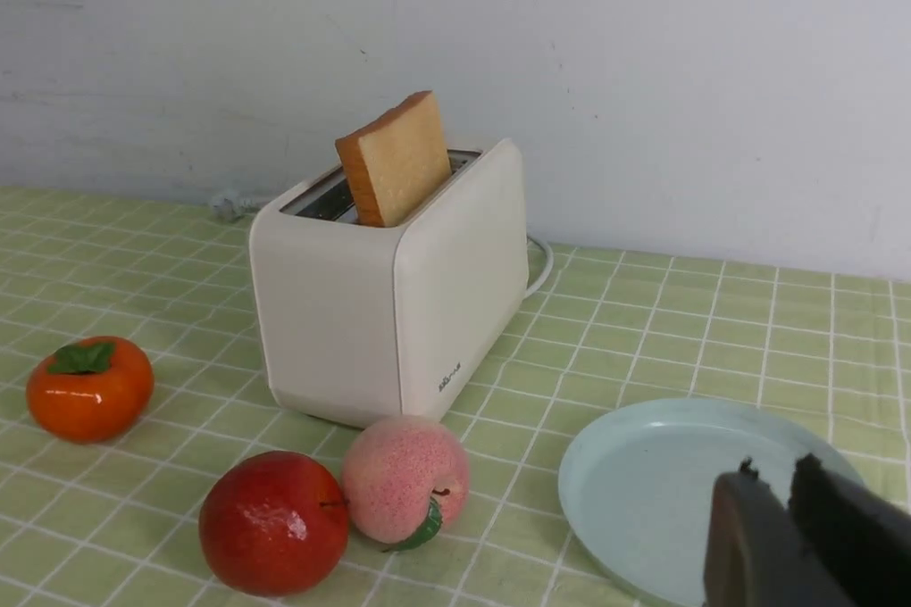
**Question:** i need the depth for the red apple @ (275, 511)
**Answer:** 43.8 cm

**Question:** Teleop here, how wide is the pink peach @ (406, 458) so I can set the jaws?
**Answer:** 7.5 cm

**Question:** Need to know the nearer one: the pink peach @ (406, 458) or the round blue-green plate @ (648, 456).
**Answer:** the pink peach

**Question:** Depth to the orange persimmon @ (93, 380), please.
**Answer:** 57.8 cm

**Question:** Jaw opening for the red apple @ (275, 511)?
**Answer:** 8.1 cm

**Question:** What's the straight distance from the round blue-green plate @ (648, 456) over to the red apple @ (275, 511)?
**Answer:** 25.6 cm

